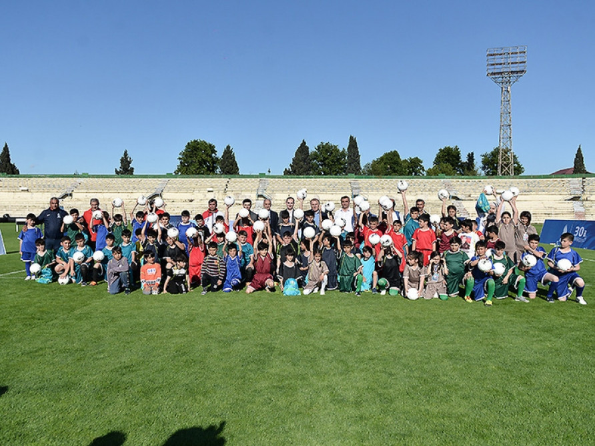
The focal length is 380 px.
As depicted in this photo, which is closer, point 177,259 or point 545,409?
point 545,409

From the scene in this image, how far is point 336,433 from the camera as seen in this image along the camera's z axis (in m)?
3.00

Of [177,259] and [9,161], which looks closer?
[177,259]

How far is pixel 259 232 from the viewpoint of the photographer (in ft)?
26.7

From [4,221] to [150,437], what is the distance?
1228 inches

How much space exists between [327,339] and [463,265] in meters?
3.72

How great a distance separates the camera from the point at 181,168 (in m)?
59.5

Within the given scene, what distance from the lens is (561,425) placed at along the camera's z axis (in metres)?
3.09

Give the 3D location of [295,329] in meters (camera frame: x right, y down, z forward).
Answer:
(-0.02, 1.50, 5.35)

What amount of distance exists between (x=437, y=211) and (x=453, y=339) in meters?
28.4

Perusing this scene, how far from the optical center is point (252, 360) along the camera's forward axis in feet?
14.1

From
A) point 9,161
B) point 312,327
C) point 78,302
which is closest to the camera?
point 312,327

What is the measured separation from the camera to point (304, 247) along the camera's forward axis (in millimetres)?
8039

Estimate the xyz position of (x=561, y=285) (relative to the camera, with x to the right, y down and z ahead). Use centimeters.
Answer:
(483, 113, 696)

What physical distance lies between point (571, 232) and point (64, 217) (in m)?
18.1

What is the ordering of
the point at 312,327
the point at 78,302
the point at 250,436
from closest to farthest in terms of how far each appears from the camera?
the point at 250,436 → the point at 312,327 → the point at 78,302

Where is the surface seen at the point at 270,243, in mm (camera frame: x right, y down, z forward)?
(-584, 447, 8242)

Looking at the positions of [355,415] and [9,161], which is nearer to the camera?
[355,415]

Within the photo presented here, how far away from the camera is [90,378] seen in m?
3.88

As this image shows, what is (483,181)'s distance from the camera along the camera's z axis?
35156mm

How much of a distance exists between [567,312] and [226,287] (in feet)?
19.7

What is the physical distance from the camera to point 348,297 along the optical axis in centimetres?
722

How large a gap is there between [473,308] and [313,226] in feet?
11.7
